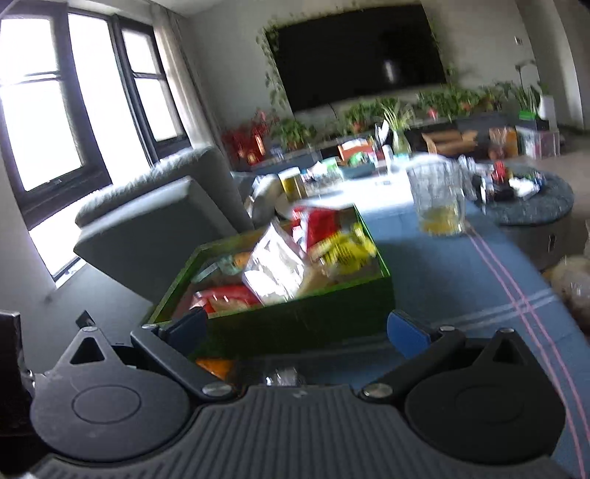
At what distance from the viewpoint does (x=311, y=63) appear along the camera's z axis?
2.138 meters

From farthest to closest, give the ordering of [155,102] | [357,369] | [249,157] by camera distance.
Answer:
[249,157], [155,102], [357,369]

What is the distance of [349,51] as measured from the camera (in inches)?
80.45

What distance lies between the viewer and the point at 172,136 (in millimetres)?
2118

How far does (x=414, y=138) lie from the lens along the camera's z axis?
221.3cm

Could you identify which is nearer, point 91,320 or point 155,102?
point 91,320

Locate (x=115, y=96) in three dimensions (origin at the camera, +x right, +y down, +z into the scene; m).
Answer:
(-1.324, -1.072, 1.434)

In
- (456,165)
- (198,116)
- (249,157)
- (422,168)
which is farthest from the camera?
(249,157)

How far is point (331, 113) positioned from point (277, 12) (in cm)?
119.5

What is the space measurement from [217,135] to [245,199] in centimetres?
176.0

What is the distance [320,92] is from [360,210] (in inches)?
77.98

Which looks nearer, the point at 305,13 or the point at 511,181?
the point at 511,181

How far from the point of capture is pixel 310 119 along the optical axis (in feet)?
7.980

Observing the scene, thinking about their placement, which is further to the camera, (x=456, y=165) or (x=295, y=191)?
(x=295, y=191)

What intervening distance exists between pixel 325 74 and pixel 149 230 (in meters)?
2.262

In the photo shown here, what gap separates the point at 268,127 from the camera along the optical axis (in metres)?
2.388

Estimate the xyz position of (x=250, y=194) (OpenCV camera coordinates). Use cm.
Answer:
(-17.4, -18.2, 97.1)

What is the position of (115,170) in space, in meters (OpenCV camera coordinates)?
(-1.171, -0.476, 1.431)

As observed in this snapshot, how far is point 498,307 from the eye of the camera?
0.737 ft

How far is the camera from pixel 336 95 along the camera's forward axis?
228.4 centimetres

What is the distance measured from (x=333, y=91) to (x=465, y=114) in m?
1.291

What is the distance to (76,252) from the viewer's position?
702 mm

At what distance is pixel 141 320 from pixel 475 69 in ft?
11.652
